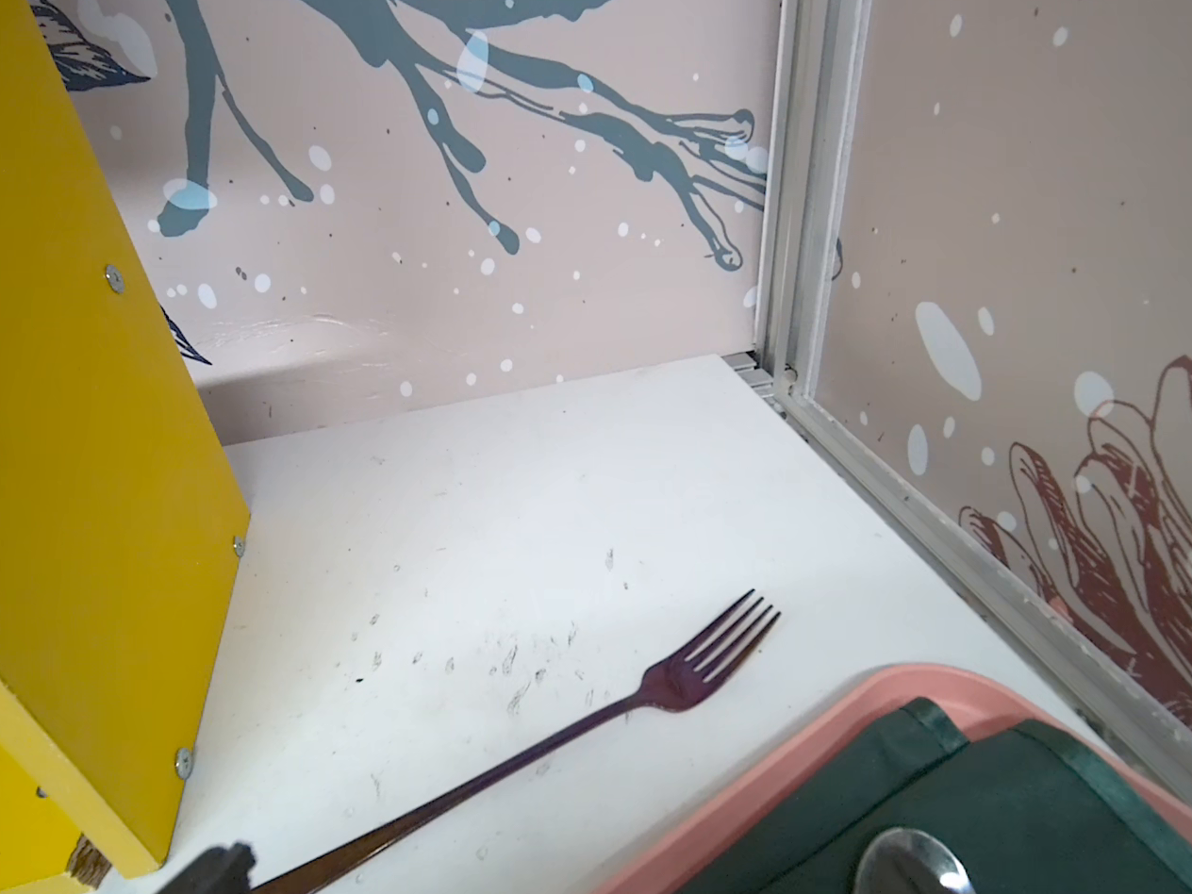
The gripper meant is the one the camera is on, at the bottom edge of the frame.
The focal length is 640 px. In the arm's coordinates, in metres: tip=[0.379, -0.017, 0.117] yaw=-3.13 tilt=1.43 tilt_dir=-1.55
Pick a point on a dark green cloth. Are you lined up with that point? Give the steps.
Dark green cloth: at (1110, 887)
Going straight down, the gripper lands: below the picture
Gap right in the picture ≈ 0.145 m
Gap up in the picture ≈ 0.039 m
Picture right, in the arm's axes = (cos(yaw), sin(yaw)) = (cos(-3.13), sin(-3.13)) = (-1.000, -0.012)
Picture up, in the arm's axes = (-sin(yaw), cos(yaw)) = (0.012, -1.000)
Move = gap right × picture right + gap up × picture up = 0.145 × (-1.000, -0.012) + 0.039 × (0.012, -1.000) = (-0.145, -0.041) m
New position = tip + move = (0.379, -0.017) + (-0.145, -0.041) = (0.234, -0.058) m
Length of the move = √((-0.145)² + (-0.041)²) = 0.151 m
Lined up (within 0.02 m)? 0.151 ≥ 0.02, so no
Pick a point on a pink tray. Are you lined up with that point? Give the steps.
Pink tray: at (717, 828)
Going straight down, the gripper lands: below the picture
Gap right in the picture ≈ 0.047 m
Gap up in the picture ≈ 0.063 m
Picture right, in the arm's axes = (cos(yaw), sin(yaw)) = (cos(-3.13), sin(-3.13)) = (-1.000, -0.012)
Picture up, in the arm's axes = (-sin(yaw), cos(yaw)) = (0.012, -1.000)
Move = gap right × picture right + gap up × picture up = 0.047 × (-1.000, -0.012) + 0.063 × (0.012, -1.000) = (-0.046, -0.064) m
New position = tip + move = (0.379, -0.017) + (-0.046, -0.064) = (0.333, -0.081) m
Length of the move = √((-0.046)² + (-0.064)²) = 0.079 m
Lined up (within 0.02 m)? 0.079 ≥ 0.02, so no
